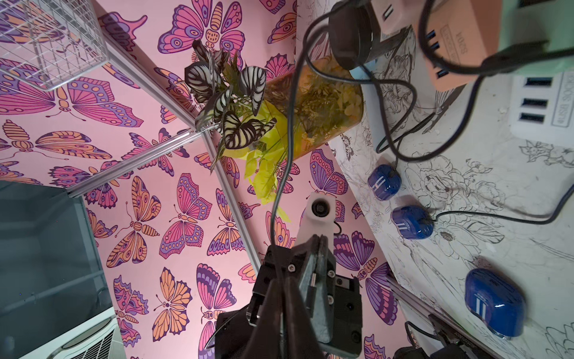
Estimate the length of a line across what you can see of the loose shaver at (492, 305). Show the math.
Actual span ≈ 5.9 cm
Opposite edges: (482, 321), (508, 282)
Span in the image = √((508 − 482)² + (321 − 282)²) = 47 px
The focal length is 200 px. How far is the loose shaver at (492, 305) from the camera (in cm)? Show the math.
Distance = focal length × actual span / span in the image = 200 × 5.9 / 47 = 25.1 cm
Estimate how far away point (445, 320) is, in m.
0.419
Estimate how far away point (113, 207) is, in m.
0.791
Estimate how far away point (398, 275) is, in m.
0.577
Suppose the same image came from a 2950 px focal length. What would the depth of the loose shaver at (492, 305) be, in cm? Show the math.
Distance = focal length × actual span / span in the image = 2950 × 5.9 / 47 = 370.3 cm
